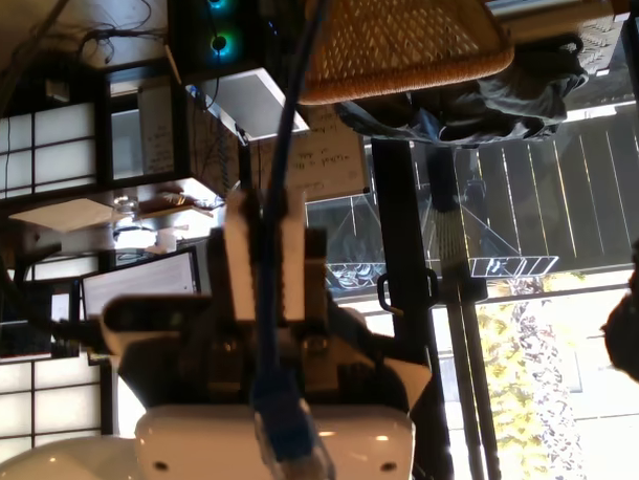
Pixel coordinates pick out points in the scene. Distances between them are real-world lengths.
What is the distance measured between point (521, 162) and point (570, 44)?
1041mm

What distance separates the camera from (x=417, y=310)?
239.8 cm

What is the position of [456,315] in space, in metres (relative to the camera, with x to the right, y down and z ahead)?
(0.597, 0.331, 2.786)

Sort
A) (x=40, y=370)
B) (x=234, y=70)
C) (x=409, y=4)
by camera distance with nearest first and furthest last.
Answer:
(x=409, y=4)
(x=234, y=70)
(x=40, y=370)

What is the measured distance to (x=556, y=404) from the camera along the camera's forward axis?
2848 mm

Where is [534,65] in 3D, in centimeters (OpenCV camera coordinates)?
(62.7, -50.8, 187.6)

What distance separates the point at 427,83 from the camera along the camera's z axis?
1341 mm

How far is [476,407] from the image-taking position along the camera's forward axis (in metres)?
2.725

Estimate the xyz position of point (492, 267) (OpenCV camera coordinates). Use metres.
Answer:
(0.790, 0.127, 2.915)

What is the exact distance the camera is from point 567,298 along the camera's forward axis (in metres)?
2.897

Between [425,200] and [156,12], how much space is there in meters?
1.351

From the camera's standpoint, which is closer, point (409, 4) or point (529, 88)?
point (409, 4)

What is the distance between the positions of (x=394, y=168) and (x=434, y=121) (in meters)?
0.512

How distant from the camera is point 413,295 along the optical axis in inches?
94.74

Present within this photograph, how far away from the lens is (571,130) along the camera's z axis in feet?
9.443

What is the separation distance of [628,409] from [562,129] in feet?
4.166

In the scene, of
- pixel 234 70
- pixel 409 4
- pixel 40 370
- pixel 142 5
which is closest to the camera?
pixel 409 4

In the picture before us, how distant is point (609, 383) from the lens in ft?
9.307

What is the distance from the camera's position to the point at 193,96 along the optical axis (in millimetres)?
1787

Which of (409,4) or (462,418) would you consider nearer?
(409,4)

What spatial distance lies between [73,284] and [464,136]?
1452mm

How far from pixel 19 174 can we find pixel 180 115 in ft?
4.016

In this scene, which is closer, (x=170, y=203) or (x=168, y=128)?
(x=170, y=203)
